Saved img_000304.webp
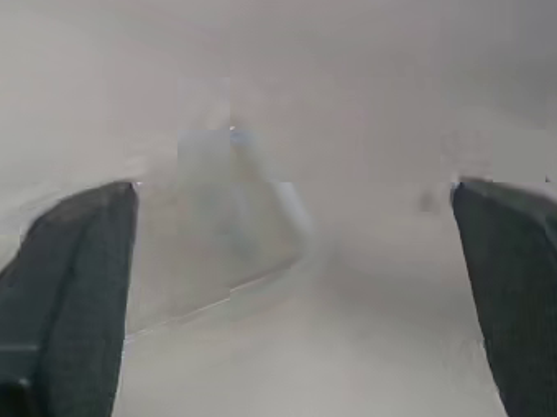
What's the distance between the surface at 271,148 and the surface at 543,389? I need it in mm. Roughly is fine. 149 millimetres
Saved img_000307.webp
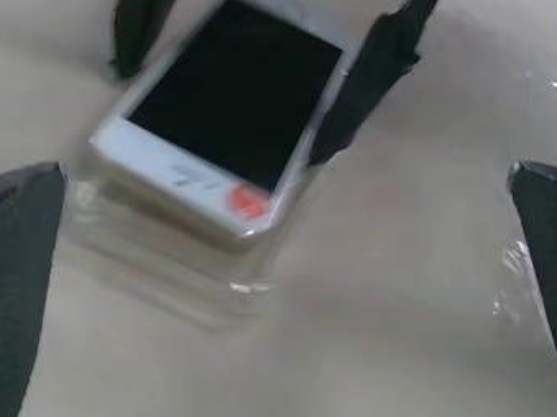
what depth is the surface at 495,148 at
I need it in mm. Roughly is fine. 261 millimetres
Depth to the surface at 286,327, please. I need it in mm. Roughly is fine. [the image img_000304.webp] 183 millimetres
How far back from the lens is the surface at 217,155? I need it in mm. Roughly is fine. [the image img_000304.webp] 211 millimetres
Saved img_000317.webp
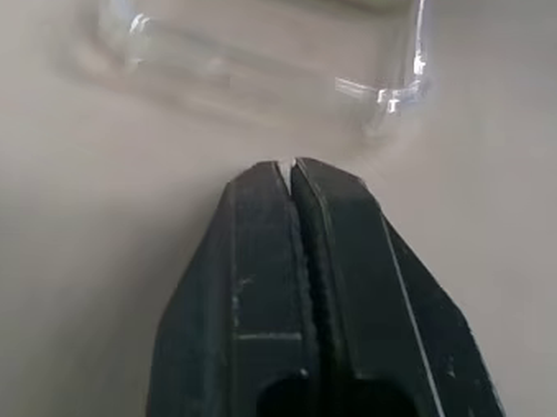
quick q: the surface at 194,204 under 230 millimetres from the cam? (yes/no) yes
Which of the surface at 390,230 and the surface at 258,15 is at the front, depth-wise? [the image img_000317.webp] the surface at 390,230
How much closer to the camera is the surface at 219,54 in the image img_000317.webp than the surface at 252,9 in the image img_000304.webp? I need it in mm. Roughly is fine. 132 millimetres
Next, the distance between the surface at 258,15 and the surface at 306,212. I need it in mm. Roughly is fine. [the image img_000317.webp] 58 millimetres
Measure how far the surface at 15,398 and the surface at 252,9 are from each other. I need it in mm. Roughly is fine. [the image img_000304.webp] 211 millimetres
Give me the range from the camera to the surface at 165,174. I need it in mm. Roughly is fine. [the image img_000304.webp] 205 millimetres
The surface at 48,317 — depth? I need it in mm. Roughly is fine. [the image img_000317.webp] 89 millimetres
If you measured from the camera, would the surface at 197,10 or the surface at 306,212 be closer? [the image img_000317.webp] the surface at 306,212
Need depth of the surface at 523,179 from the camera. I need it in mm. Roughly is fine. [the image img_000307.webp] 102 millimetres
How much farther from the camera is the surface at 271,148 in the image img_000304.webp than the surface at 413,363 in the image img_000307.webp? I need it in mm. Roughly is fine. 43 millimetres
